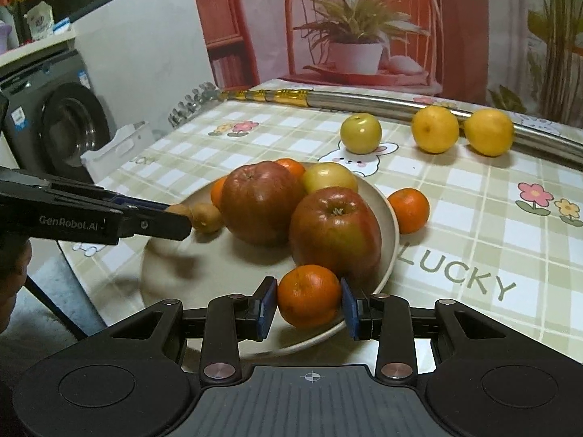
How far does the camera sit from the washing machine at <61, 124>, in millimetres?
Approx. 1005 millimetres.
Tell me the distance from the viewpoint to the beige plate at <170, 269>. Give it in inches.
Approx. 8.9 inches.
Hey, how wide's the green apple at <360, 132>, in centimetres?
Approx. 4.8 centimetres.
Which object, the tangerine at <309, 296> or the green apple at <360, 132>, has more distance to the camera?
The green apple.
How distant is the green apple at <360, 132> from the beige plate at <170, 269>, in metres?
Approx. 0.237 metres.
